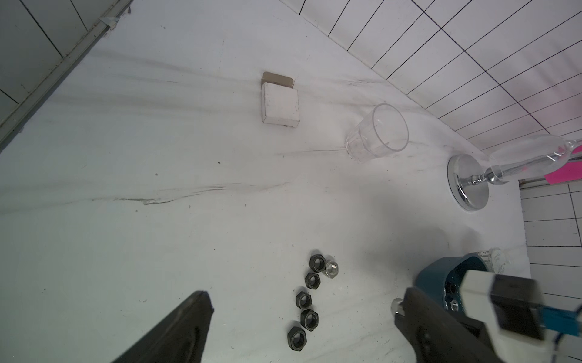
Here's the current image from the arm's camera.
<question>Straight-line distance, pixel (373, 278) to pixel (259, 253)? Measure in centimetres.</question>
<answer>21.6 cm.</answer>
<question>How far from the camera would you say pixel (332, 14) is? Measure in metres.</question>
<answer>0.440 m.</answer>
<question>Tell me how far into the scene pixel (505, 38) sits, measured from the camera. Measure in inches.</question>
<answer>15.9 in.</answer>
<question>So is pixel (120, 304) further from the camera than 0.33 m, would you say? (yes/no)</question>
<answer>No.</answer>
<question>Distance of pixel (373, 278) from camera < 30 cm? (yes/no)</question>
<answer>No.</answer>
